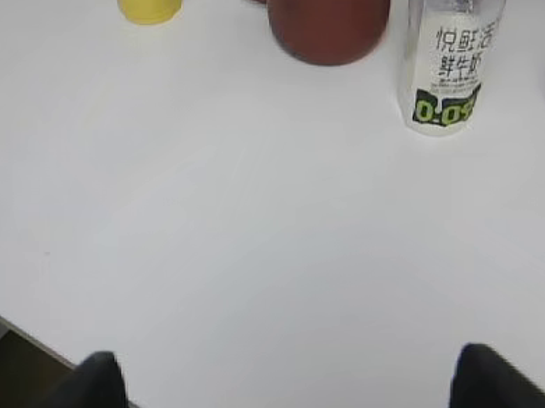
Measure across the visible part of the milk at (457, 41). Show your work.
Physical size ~ 5.3 cm
Endpoints: (406, 34), (490, 47)
Size in the image = sqrt((490 - 406)**2 + (47 - 34)**2) = 85 px
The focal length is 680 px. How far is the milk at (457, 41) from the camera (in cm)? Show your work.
Depth = focal length * physical size / size in the image = 680 * 5.3 / 85 = 42.4 cm
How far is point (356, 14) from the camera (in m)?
0.462
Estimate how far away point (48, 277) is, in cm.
40.2
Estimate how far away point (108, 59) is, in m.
0.506
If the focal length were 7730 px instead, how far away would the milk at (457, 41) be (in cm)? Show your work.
Depth = focal length * physical size / size in the image = 7730 * 5.3 / 85 = 482.0 cm
